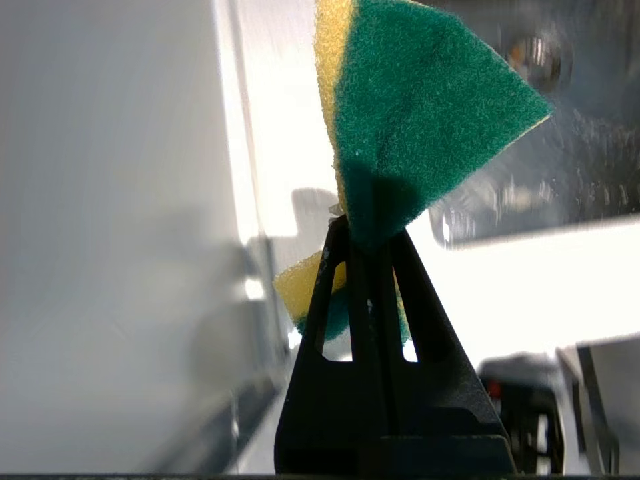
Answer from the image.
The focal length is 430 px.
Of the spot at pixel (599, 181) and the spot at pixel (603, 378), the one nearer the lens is the spot at pixel (599, 181).
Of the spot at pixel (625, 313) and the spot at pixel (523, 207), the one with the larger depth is the spot at pixel (523, 207).
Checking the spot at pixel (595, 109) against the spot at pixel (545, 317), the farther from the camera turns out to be the spot at pixel (595, 109).
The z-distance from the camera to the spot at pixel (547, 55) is 671 millimeters.
